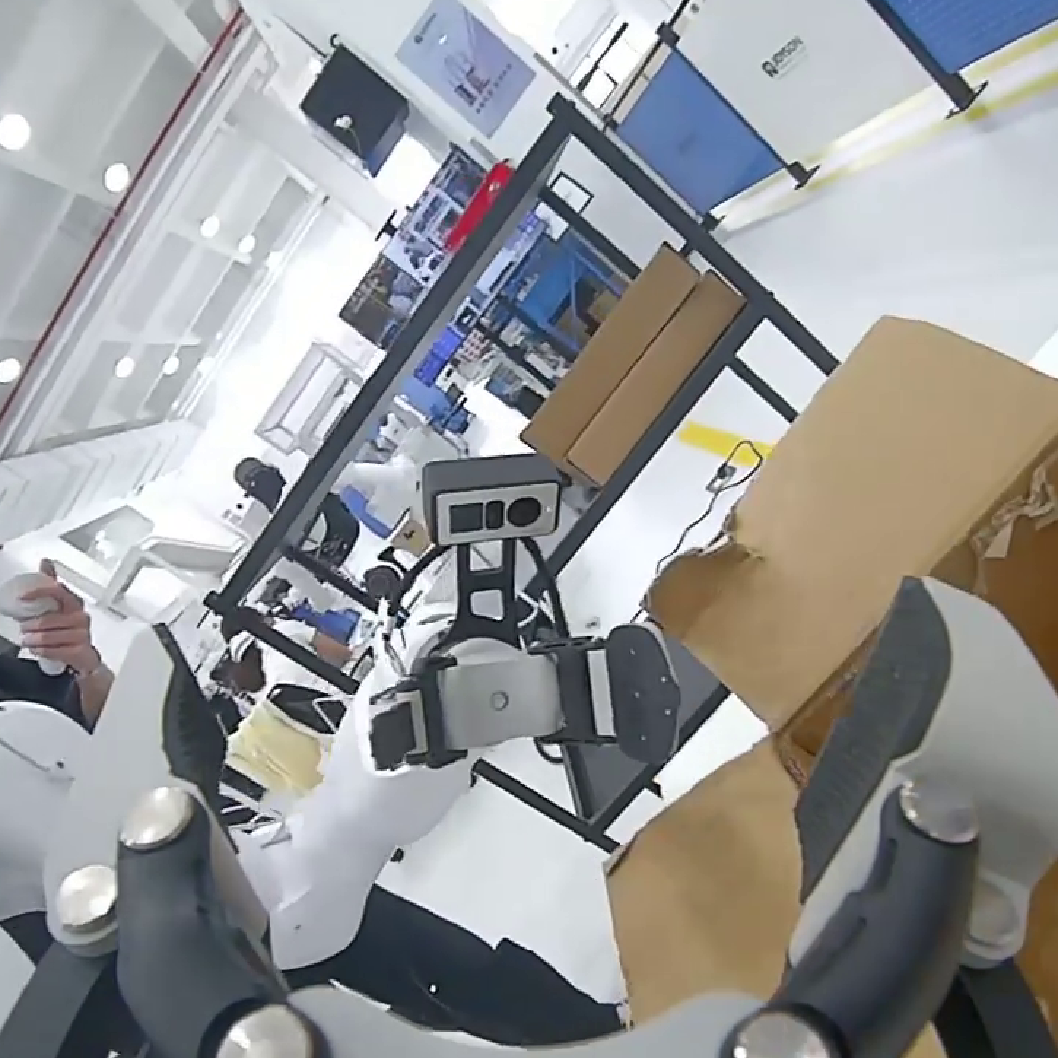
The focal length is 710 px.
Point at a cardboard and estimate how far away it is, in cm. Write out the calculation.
Position in the image: (699, 320)
Opposite edges: (581, 475), (726, 285)
Apparent size = √((726 - 581)² + (475 - 285)²) = 239 px
Real size ≈ 31.1 cm
Distance = focal length × real size / apparent size = 710 × 31.1 / 239 = 92.4 cm
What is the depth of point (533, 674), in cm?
33.2
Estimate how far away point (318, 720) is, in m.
2.111
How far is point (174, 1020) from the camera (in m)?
0.062
